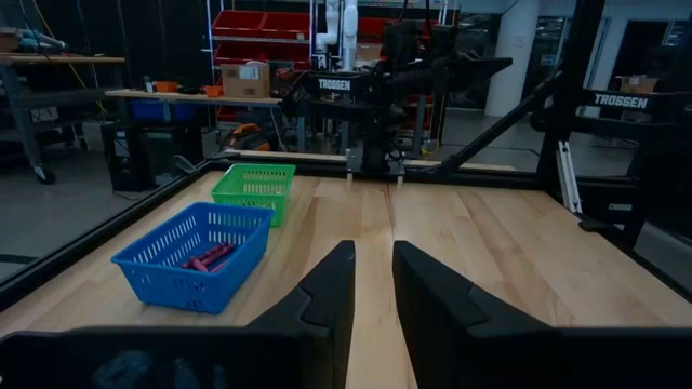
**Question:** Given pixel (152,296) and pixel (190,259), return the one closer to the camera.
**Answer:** pixel (152,296)

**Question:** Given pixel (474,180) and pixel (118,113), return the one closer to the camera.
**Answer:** pixel (474,180)

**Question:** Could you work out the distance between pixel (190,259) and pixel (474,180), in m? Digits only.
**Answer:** 0.58

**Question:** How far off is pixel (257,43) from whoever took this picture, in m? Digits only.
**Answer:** 3.80

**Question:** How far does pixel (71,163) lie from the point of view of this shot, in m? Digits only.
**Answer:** 3.34

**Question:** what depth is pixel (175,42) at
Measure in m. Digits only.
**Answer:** 3.60

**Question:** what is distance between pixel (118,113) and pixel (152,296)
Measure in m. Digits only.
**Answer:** 3.63

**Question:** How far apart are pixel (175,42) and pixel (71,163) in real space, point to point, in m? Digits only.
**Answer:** 1.57

